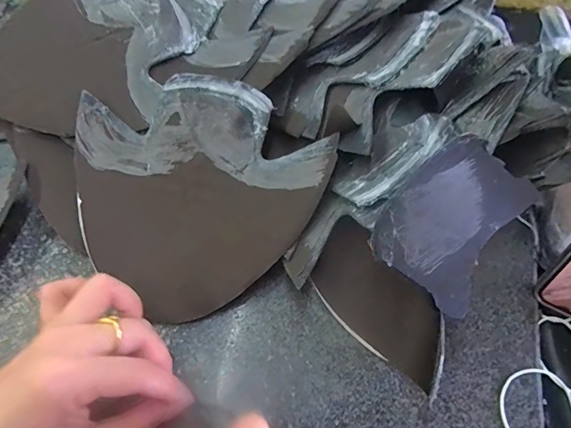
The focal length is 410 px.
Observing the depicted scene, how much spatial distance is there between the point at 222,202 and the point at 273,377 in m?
0.123

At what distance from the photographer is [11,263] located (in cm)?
29.4

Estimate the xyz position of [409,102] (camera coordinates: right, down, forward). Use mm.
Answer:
(88, -79, 290)

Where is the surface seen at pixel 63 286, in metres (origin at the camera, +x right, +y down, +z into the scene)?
(-0.132, 0.043, 0.242)

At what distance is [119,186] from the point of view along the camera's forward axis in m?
0.302

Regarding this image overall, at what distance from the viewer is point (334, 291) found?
0.286 meters

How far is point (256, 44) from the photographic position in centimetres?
33.1

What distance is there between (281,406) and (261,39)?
274mm

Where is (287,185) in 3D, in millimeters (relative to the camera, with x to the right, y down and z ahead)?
(1, -20, 287)

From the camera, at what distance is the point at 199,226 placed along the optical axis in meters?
0.289

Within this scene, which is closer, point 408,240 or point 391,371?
point 408,240

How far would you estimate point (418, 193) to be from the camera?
8.75 inches

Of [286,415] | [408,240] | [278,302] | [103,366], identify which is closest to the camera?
[103,366]

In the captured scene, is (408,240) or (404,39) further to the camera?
(404,39)

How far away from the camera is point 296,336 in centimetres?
27.4

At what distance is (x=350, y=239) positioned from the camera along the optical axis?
0.953 ft

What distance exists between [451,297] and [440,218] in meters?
0.044

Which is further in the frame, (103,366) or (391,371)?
(391,371)

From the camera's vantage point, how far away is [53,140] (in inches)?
12.46

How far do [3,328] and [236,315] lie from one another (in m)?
0.157

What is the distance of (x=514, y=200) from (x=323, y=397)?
16.4cm

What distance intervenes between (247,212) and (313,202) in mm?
48

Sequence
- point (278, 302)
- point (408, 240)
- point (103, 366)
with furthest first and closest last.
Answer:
1. point (278, 302)
2. point (408, 240)
3. point (103, 366)
